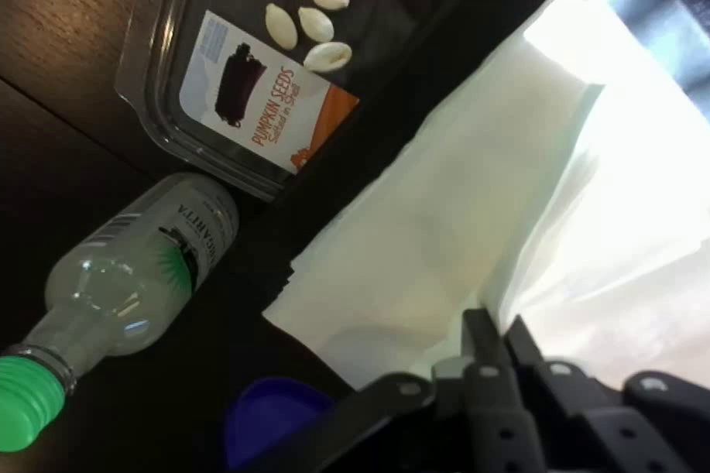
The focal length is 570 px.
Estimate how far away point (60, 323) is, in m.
0.19
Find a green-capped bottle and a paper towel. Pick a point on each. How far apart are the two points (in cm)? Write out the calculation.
Green-capped bottle: at (134, 255), depth: about 22.0 cm
Paper towel: at (669, 310), depth: about 19.4 cm
Offset in the image plane: about 19.5 cm
Depth offset = 22.0 - 19.4 = 2.6 cm
Total distance = sqrt(offset in the image plane^2 + depth offset^2) = sqrt(19.5^2 + 2.6^2) = 19.7 cm
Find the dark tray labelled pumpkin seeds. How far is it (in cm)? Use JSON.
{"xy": [267, 94], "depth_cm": 26.9}
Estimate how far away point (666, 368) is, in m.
0.20
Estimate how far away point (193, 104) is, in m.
0.28
